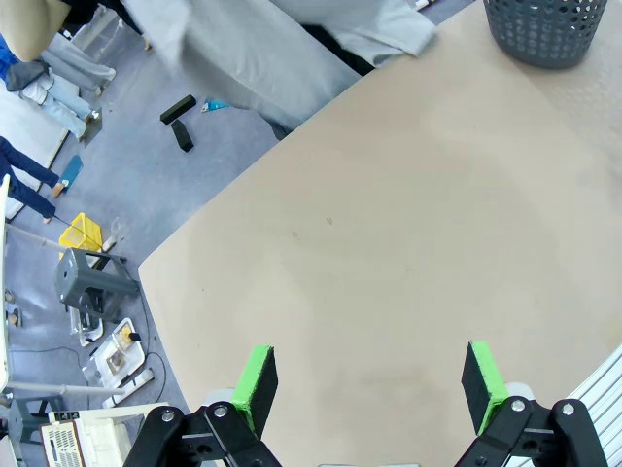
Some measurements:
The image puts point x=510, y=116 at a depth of 45 centimetres.
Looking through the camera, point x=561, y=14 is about 32 centimetres away.
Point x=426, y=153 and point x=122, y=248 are 198 centimetres apart.
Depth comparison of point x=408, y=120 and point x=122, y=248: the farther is point x=122, y=248.
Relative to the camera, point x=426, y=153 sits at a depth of 49 centimetres.
